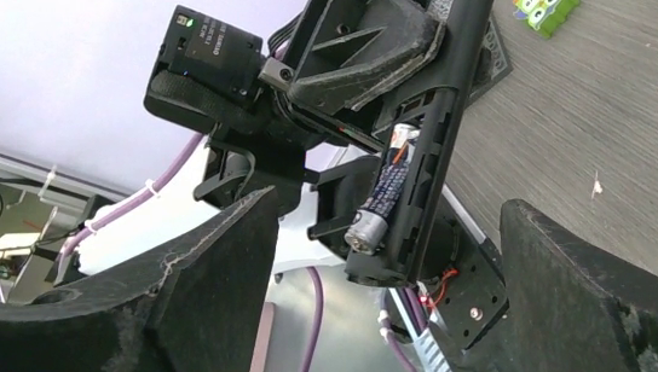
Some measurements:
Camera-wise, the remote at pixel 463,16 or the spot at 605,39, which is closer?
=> the remote at pixel 463,16
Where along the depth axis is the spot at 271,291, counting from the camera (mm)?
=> approx. 819mm
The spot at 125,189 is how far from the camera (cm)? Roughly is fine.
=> approx. 75cm
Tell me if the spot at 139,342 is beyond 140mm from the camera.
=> nope
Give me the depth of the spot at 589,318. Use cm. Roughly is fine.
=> approx. 8cm
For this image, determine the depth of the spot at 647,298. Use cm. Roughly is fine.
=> approx. 7cm
